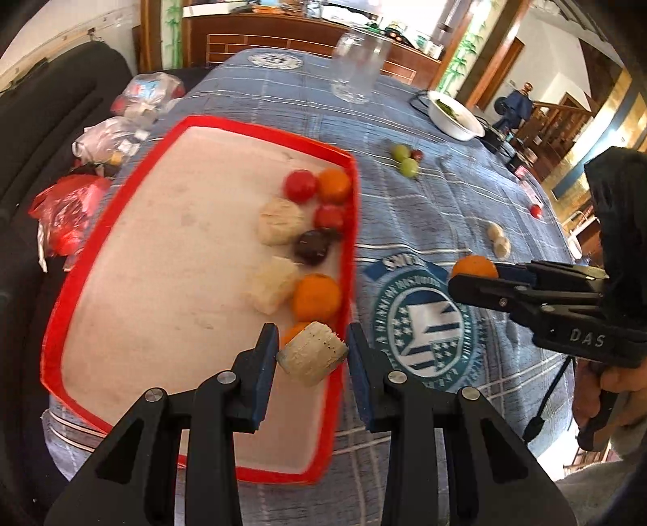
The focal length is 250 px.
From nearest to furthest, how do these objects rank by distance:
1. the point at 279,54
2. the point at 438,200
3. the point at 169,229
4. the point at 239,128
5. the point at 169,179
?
1. the point at 169,229
2. the point at 169,179
3. the point at 239,128
4. the point at 438,200
5. the point at 279,54

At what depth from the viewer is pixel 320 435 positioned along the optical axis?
0.139 meters

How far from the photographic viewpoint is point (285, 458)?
131 millimetres

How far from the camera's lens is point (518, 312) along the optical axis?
0.316 ft

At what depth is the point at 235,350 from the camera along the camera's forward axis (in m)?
0.159

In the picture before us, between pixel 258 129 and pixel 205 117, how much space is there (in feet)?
0.211

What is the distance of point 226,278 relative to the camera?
0.182 m

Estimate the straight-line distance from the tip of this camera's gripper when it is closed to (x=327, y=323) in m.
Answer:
0.038

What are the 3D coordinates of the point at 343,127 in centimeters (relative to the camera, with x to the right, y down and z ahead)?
(4.5, -19.0, 30.4)

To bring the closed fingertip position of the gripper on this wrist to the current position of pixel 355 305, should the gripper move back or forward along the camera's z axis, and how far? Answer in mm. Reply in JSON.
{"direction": "forward", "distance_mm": 67}

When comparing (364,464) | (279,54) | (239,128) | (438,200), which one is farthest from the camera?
(279,54)

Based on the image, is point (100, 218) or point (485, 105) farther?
point (485, 105)

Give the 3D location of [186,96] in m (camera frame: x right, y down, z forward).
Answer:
(-0.203, -0.276, 0.301)

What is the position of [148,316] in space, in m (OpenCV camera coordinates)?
(-0.118, 0.037, 0.152)

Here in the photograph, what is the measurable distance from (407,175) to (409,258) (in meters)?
0.137

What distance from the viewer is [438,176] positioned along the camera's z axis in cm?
32.3

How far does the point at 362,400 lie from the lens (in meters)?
0.077

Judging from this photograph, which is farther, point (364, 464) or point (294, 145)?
point (294, 145)

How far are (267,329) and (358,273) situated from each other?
0.123m

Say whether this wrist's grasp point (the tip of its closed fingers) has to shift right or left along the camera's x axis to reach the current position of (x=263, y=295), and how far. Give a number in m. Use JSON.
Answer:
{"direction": "left", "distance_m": 0.031}

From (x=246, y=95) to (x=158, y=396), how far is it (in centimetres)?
41.4

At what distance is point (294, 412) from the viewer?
148mm

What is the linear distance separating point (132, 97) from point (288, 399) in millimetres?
988

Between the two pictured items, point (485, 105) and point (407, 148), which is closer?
point (407, 148)

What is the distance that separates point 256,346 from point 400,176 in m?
0.287

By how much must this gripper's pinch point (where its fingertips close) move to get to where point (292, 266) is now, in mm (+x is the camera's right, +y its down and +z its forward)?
(-13, -35, 41)

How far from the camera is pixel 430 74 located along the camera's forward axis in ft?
2.767
